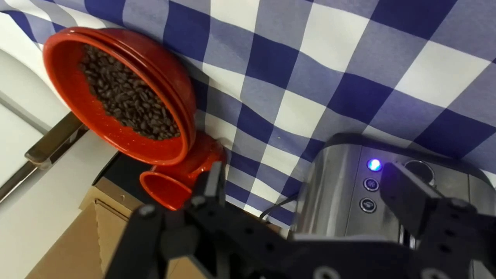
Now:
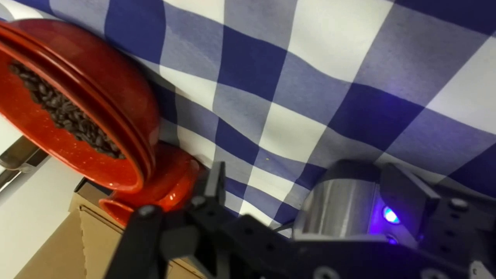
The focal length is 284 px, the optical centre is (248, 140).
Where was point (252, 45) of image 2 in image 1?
[274, 47]
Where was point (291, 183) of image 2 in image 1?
[297, 158]
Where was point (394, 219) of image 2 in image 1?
[376, 167]
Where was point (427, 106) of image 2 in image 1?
[395, 88]
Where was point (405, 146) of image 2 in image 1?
[382, 119]
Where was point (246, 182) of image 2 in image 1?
[259, 160]
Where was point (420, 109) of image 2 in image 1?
[390, 90]
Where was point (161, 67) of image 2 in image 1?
[204, 64]
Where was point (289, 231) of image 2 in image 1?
[293, 204]
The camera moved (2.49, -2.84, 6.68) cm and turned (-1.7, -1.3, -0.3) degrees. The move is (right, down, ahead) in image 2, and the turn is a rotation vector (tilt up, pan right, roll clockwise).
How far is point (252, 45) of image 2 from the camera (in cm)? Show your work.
In image 1: (274, 47)
Lens distortion: small
Without the rotation = (274, 47) rotated by (1.7, 1.3, 0.3) degrees = (281, 37)
Shift in x = 281 - 252 = 29 px
Pixels from centre = 281 - 248 = 33 px
Depth = (focal length × move right - pixels from centre × move ahead) / shift = (284 × 2.49 - 33 × 6.68) / 29 = (707.16 - 220.44) / 29 = 486.72 / 29 = 16.8 cm
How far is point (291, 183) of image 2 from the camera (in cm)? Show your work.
In image 1: (297, 158)
Lens distortion: small
Without the rotation = (297, 158) rotated by (1.7, 1.3, 0.3) degrees = (304, 150)
Shift in y = 150 - 183 = -33 px
Pixels from centre = 150 - 140 = 10 px
Depth = (focal length × move down - pixels from centre × move ahead) / shift = (284 × (-2.84) - 10 × 6.68) / (-33) = (-806.56 - 66.8) / (-33) = -873.36 / (-33) = 26.5 cm
